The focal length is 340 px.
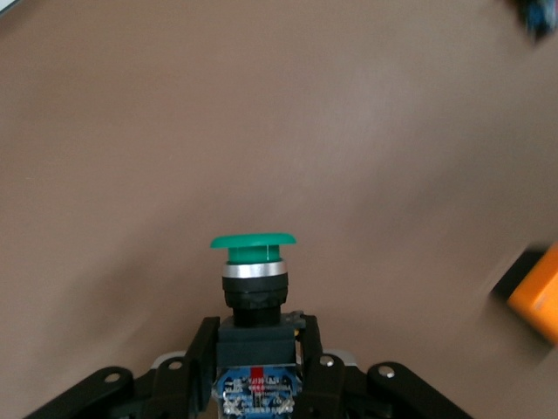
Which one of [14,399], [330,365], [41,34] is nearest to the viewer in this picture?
[330,365]

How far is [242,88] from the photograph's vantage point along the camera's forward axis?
387 mm

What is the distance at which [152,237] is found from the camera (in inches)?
14.68

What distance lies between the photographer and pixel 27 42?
387 mm

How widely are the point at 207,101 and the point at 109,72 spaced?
119 mm

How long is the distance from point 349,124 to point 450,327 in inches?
9.94

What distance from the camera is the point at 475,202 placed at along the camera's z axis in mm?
380

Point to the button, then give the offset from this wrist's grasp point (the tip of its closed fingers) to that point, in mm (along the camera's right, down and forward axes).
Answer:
[254, 243], offset (0, -46, -21)

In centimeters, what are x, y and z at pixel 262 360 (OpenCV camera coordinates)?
(-0.7, 6.0, 13.4)

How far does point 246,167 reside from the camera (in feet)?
1.247

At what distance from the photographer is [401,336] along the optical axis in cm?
36.8

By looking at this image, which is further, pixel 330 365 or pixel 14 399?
pixel 14 399

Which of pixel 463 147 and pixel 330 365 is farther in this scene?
pixel 463 147

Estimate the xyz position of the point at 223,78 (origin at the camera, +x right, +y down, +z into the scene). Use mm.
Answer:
(-66, -153, 387)

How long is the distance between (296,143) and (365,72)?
0.116m

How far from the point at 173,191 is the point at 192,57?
6.21 inches

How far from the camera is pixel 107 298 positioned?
0.367 meters

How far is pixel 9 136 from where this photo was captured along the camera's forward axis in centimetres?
37.8
